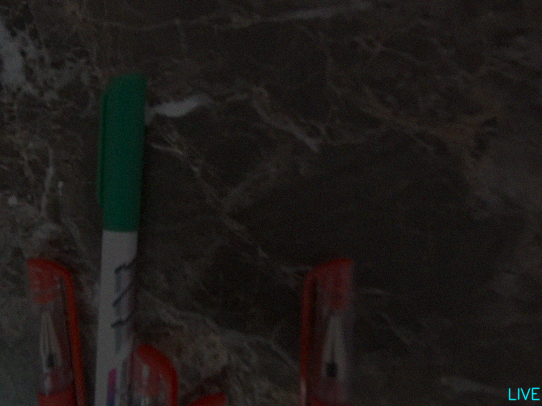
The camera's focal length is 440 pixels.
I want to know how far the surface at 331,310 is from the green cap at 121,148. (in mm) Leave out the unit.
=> 71
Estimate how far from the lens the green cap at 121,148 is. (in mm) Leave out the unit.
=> 117
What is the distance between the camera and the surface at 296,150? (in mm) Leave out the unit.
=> 132
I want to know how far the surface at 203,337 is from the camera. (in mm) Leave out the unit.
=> 133
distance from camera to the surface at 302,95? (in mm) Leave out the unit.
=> 131
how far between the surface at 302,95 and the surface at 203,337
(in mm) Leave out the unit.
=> 73
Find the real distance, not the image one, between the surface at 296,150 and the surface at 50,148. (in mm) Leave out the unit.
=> 75
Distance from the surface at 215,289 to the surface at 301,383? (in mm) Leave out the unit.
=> 34
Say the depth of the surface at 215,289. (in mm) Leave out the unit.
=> 132
